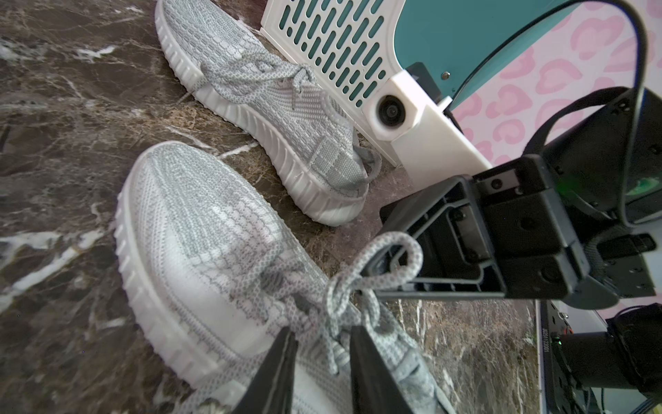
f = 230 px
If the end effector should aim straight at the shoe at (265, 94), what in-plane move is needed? left 1.8in; up 3.1in
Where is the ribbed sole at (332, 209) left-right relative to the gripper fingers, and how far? right 0.3in
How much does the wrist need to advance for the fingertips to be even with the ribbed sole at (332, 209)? about 4.4in
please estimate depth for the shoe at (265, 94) about 7.2in
